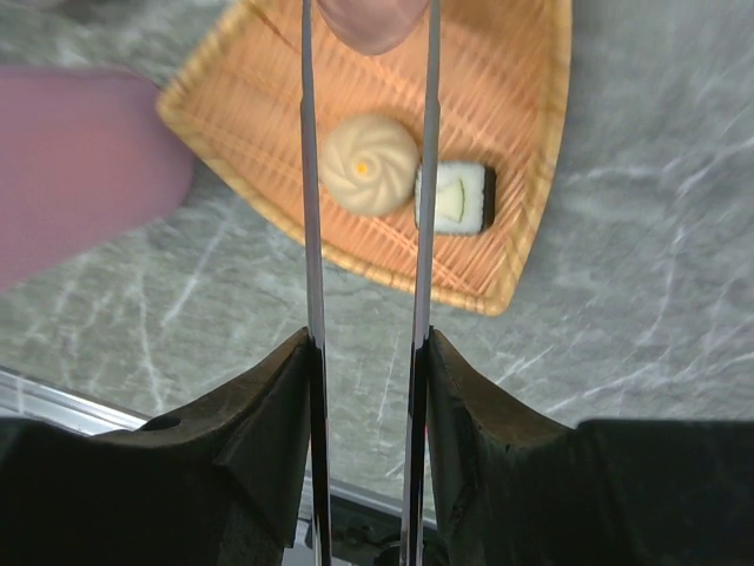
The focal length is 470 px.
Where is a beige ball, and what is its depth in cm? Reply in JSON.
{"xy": [370, 153], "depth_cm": 25.2}
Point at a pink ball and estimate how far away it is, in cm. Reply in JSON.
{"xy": [372, 26], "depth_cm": 17.5}
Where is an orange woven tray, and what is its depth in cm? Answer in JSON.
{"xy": [231, 100], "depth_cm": 26.5}
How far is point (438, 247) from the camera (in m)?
0.290
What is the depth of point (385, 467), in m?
0.399
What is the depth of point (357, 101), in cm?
27.5
